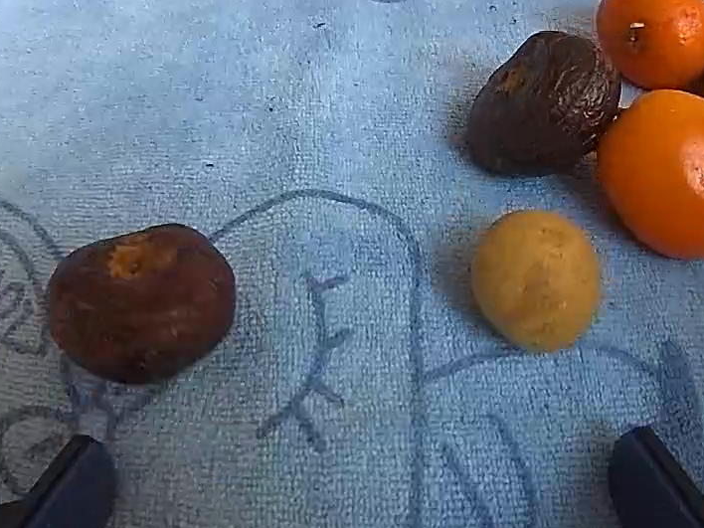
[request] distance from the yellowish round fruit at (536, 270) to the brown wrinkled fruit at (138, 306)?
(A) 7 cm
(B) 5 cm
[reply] (A) 7 cm
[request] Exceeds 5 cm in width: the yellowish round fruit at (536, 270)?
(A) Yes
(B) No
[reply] (B) No
